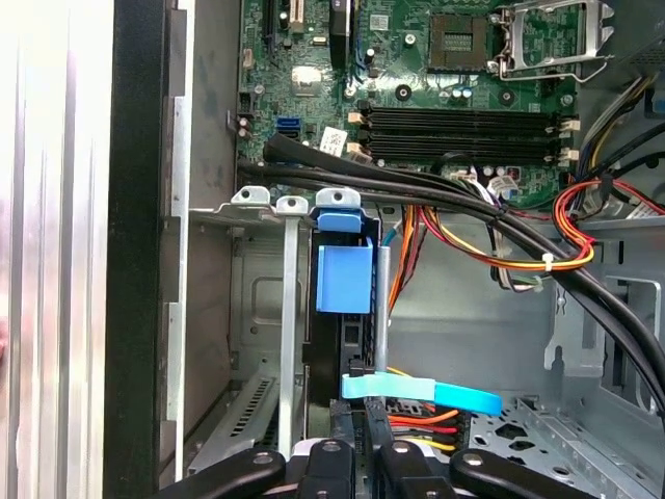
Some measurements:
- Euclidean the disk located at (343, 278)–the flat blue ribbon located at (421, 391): 2.0 inches
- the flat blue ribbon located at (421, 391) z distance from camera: 6.1 inches
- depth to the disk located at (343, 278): 6.4 inches
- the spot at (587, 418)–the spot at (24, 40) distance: 19.8 inches
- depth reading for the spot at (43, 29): 12.6 inches
